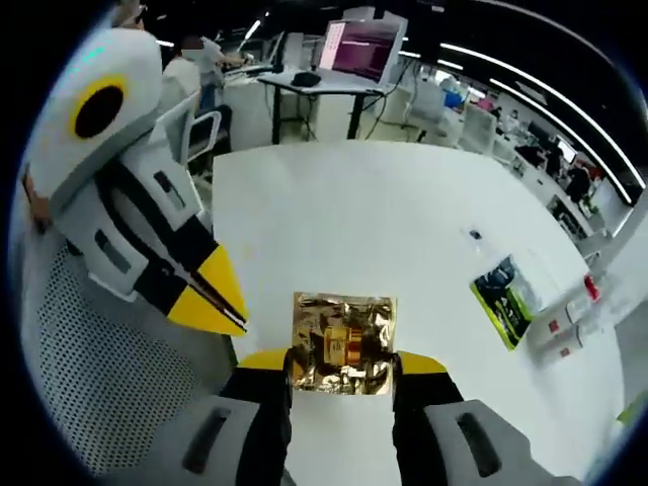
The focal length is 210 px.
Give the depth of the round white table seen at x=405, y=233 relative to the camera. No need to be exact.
About 29 centimeters.
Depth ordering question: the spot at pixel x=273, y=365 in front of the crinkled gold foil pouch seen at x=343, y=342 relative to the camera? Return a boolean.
true
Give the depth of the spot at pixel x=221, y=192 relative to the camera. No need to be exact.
Maybe 29 centimeters.
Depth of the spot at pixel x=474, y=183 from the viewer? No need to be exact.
Its depth is about 48 centimeters.
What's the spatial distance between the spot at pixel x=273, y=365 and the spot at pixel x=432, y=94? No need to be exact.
Roughly 292 centimeters.
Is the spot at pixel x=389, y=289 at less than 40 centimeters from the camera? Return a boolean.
true
